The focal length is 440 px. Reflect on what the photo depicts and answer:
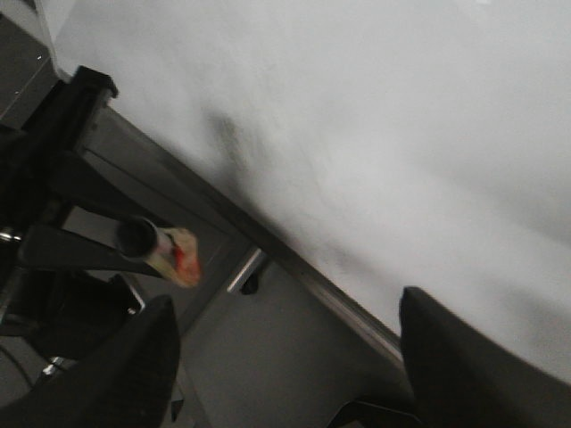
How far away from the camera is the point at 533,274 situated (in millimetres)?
169

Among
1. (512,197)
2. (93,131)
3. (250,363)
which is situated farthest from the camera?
(250,363)

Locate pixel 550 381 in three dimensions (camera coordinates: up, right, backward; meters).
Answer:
(-0.029, 0.043, -0.072)

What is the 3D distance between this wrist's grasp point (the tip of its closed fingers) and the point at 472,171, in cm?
10.4

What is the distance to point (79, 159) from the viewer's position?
0.224 meters

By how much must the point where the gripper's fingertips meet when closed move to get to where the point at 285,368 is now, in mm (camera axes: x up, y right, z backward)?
(-465, -13, -1212)

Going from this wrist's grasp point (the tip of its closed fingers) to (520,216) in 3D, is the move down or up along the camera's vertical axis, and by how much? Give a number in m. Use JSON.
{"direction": "up", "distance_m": 0.027}

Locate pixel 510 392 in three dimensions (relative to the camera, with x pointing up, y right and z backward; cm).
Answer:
(-2.9, 3.4, -6.8)

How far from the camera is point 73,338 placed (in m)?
0.380

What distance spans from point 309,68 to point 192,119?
18.1cm

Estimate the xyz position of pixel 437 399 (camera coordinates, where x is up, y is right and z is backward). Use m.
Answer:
(-0.040, 0.031, -0.091)

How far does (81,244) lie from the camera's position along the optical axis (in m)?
0.217

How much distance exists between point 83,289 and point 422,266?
326 mm

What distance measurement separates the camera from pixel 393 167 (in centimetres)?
21.1

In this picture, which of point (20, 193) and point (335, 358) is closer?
point (20, 193)

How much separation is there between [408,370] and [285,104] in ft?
0.626

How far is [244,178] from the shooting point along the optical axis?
345 mm

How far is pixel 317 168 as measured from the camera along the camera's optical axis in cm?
26.1

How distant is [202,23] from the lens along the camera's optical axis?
1.040ft

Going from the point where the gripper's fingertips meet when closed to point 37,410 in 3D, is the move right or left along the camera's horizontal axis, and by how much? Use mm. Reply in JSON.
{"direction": "left", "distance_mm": 38}

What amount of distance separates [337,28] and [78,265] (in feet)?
0.559

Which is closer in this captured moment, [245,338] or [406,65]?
[406,65]

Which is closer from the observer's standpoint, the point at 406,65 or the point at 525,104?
the point at 525,104

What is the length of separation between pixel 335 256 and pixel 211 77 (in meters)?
0.167

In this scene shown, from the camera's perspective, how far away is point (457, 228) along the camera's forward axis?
0.628ft

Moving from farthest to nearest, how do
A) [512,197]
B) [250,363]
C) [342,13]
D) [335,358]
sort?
[250,363]
[335,358]
[342,13]
[512,197]

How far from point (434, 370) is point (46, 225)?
0.660ft
